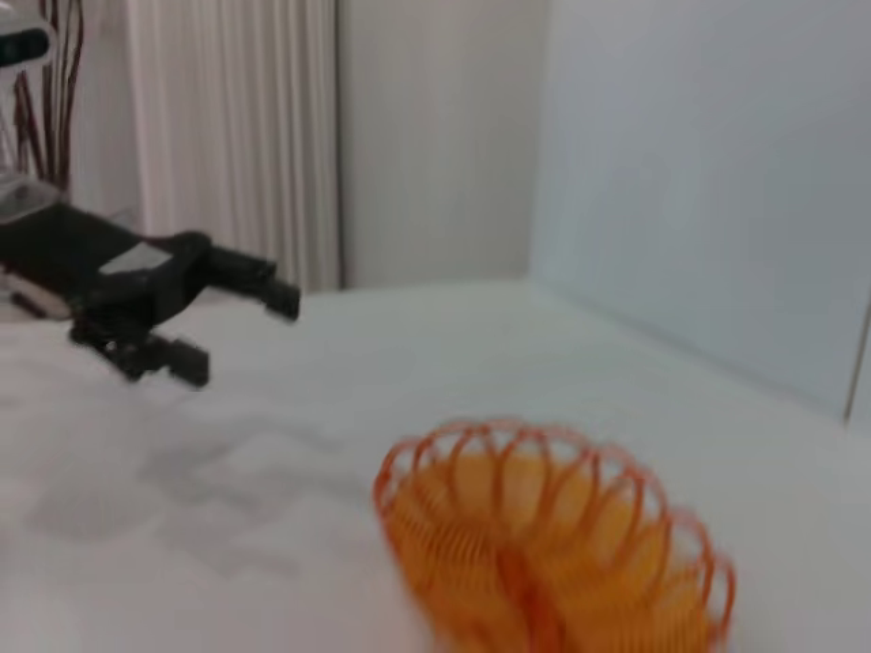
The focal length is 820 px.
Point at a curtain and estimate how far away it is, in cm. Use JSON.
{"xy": [233, 136], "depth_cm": 146.6}
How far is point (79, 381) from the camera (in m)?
0.59
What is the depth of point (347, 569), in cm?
38.2
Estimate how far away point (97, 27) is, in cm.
179.5
